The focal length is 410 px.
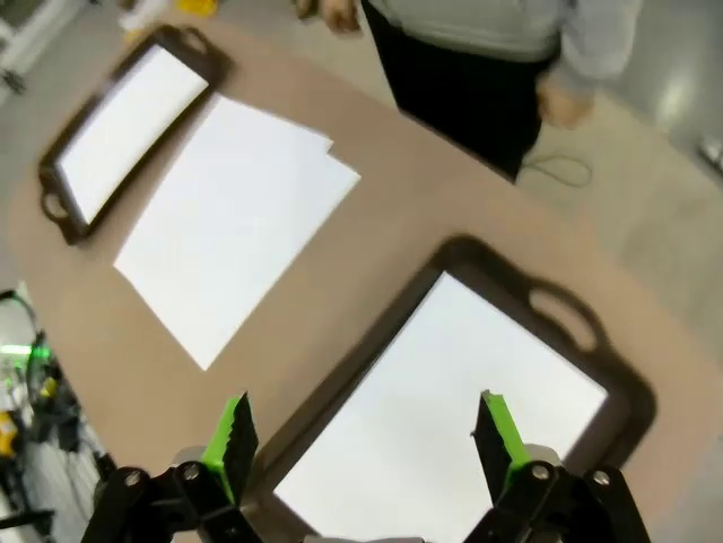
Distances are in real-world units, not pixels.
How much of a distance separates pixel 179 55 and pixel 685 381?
886 millimetres

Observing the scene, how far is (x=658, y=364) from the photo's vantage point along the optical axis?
352mm

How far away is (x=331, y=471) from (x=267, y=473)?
7.4 cm

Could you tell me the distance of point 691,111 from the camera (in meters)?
1.253

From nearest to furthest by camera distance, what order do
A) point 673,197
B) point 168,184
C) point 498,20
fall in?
point 498,20
point 168,184
point 673,197

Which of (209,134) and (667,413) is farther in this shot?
(209,134)

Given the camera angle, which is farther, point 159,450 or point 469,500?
point 159,450

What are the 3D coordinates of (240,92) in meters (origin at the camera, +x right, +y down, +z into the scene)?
(-0.185, -0.282, 0.536)

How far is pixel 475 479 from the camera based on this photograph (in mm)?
362

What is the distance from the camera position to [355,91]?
1.625 feet

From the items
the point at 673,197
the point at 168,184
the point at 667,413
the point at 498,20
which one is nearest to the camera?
the point at 667,413

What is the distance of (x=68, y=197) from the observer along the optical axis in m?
0.574

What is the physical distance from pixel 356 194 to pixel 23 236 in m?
0.679

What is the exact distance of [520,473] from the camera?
0.087 m

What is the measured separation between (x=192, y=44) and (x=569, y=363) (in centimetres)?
75.0

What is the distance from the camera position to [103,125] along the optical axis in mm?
592

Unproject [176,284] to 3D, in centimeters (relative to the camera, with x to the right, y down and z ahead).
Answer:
(-24.2, 0.1, 48.6)

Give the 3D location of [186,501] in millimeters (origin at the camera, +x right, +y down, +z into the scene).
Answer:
(-43, 53, 82)

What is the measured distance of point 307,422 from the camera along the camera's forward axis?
1.348 feet

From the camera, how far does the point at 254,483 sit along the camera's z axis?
1.322 feet

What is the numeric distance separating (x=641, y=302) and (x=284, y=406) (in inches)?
16.00

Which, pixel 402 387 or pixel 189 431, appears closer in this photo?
pixel 402 387

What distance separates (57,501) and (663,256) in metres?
1.899
